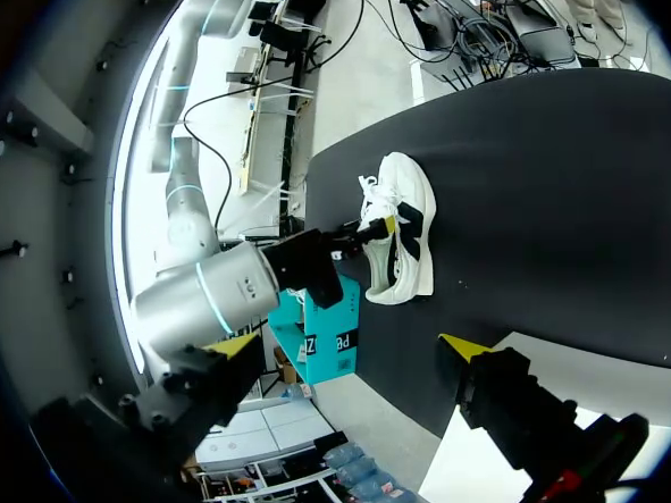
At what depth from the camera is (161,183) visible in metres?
2.50

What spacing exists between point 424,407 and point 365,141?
0.67m

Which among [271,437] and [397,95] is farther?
[271,437]

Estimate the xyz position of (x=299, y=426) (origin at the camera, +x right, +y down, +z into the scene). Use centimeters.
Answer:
(-51.4, 232.4, 254.0)

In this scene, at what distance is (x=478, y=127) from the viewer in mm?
304

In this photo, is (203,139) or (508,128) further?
(203,139)

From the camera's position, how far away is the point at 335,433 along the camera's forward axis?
232.1 centimetres

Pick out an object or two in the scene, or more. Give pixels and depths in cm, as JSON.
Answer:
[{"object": "shoe", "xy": [403, 215], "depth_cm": 39.9}, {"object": "shoebox", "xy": [330, 328], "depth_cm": 59.2}]

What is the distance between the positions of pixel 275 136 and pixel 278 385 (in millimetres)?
3849

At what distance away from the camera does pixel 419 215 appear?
1.303ft

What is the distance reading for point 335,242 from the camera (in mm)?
320

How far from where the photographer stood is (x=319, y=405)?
9.436 ft

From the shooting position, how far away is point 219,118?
8.939 ft

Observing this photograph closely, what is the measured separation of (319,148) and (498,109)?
2514 mm

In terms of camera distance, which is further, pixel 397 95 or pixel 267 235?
pixel 267 235

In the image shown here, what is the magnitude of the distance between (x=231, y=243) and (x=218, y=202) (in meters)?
0.67

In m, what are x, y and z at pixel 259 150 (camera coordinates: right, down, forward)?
(-1.135, -1.491, 3.192)

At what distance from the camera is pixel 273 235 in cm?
338.3
